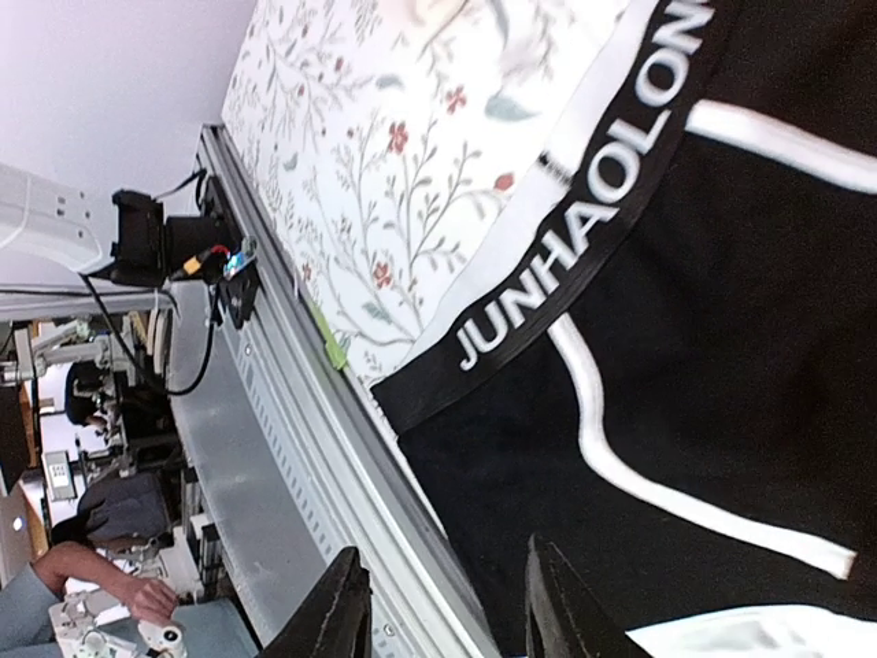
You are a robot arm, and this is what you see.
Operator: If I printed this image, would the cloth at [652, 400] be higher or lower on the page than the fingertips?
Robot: higher
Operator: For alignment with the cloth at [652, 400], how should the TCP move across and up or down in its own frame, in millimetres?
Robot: right by 72 and up by 1
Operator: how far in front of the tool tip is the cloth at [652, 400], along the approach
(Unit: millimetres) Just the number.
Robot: 60
